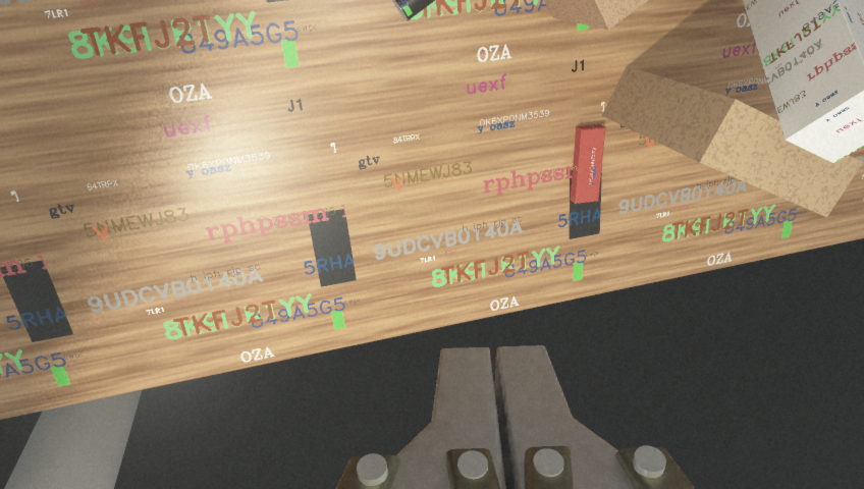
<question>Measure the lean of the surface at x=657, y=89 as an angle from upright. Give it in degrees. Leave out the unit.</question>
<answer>0</answer>
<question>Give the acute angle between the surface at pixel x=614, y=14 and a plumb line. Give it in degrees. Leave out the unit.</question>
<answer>90</answer>
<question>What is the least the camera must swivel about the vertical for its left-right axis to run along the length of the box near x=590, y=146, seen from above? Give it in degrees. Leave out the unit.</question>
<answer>89</answer>
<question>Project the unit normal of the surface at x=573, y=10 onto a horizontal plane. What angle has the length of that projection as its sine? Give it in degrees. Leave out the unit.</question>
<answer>90</answer>
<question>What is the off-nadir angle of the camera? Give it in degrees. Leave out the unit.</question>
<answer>28</answer>
